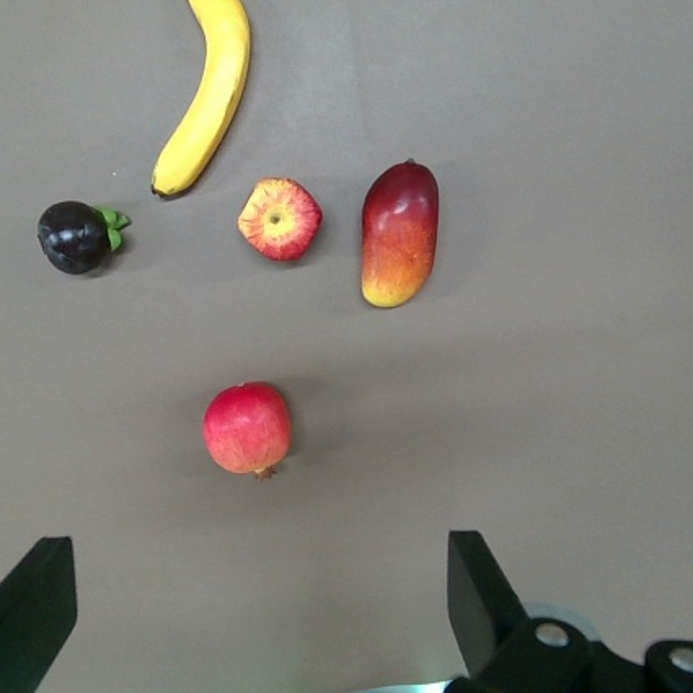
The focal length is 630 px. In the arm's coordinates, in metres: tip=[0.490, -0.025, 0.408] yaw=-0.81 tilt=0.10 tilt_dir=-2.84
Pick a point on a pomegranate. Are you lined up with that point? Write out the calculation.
Pomegranate: at (247, 428)
Spot straight below the gripper: (313, 298)
Error right in the picture ≈ -0.056 m
Error up in the picture ≈ -0.100 m
Picture right, in the arm's axes = (cos(yaw), sin(yaw)) = (cos(-0.81), sin(-0.81)) = (0.689, -0.724)
Picture up, in the arm's axes = (-sin(yaw), cos(yaw)) = (0.724, 0.689)
Move = error right * picture right + error up * picture up = -0.056 * (0.689, -0.724) + (-0.100) * (0.724, 0.689) = (-0.111, -0.028) m
Goal = tip + move = (0.490, -0.025) + (-0.111, -0.028) = (0.379, -0.053) m
Distance to move = sqrt((-0.111)^2 + (-0.028)^2) = 0.114 m
Lined up (within 0.02 m)? 0.114 >= 0.02, so no
